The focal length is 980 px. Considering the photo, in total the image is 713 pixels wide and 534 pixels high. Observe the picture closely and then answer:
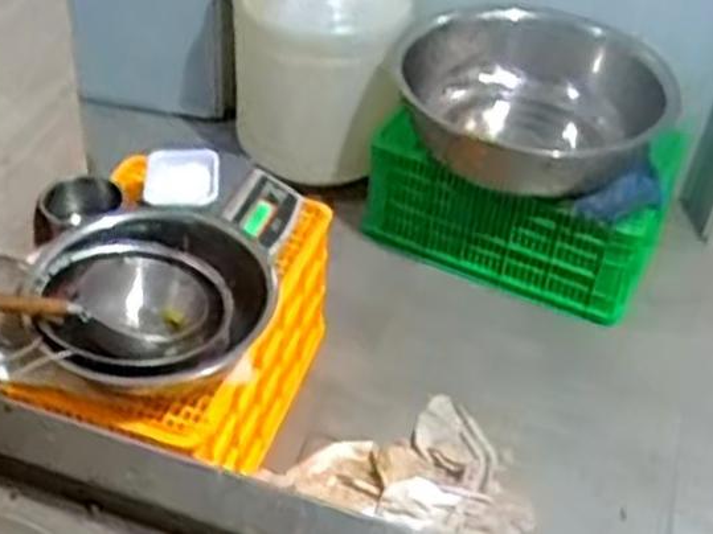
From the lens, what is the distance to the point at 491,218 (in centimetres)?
231.9

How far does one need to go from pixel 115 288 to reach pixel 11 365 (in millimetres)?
245

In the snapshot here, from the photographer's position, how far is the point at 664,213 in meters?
2.219

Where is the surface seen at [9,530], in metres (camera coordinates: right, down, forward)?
(-0.239, 0.182, 0.678)

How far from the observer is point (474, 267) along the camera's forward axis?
2450 mm

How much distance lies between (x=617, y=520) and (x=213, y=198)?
937 millimetres

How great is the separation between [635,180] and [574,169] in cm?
22.3

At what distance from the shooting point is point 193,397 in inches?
58.61

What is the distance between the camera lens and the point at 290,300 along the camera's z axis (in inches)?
70.58

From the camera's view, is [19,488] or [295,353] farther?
[295,353]

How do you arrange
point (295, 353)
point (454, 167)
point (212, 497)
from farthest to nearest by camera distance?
point (454, 167) → point (295, 353) → point (212, 497)

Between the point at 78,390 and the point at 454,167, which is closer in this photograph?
the point at 78,390

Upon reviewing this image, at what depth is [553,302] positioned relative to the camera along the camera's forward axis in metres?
2.282

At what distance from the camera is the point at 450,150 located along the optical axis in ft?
7.515

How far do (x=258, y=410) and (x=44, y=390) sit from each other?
0.417m

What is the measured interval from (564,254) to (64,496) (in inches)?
63.67

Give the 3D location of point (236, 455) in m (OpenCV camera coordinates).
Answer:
(-0.205, 0.321, 1.668)

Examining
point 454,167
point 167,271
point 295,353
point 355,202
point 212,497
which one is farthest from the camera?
point 355,202

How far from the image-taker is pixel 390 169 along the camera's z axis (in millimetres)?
2470

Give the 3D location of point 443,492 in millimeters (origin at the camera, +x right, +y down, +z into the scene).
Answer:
(151, 389, 1685)

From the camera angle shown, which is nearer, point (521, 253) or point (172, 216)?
point (172, 216)

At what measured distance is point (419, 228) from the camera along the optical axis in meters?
2.490

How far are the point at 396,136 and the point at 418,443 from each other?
0.821 meters
